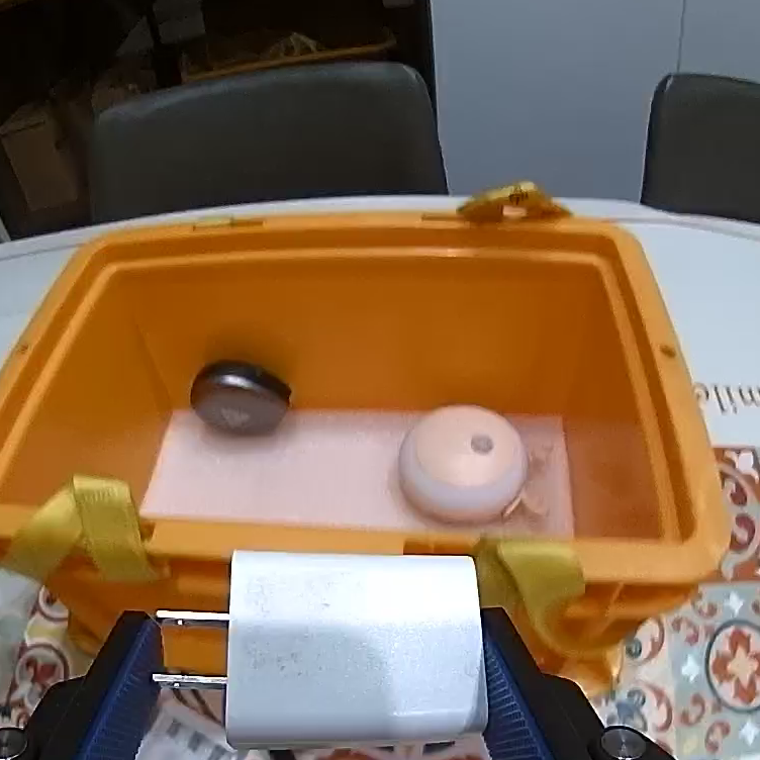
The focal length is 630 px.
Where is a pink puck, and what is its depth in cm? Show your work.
Pixel: (465, 467)
Endpoints: (398, 464), (528, 464)
Size in the image = 528 - 398 = 130 px
True size: about 7.1 cm
Depth = focal length * true size / size in the image = 630 * 7.1 / 130 = 34.4 cm
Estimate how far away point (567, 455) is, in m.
0.35
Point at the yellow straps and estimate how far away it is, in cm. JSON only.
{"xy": [96, 528], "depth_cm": 19.5}
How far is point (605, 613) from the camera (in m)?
0.19
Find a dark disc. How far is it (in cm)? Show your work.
Pixel: (243, 396)
Endpoints: (191, 390), (288, 409)
Size in the image = sqrt((288 - 191)^2 + (409 - 390)^2) = 99 px
True size: about 5.8 cm
Depth = focal length * true size / size in the image = 630 * 5.8 / 99 = 36.9 cm
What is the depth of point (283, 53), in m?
0.91
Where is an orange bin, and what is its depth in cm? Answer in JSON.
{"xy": [657, 336], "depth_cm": 22.2}
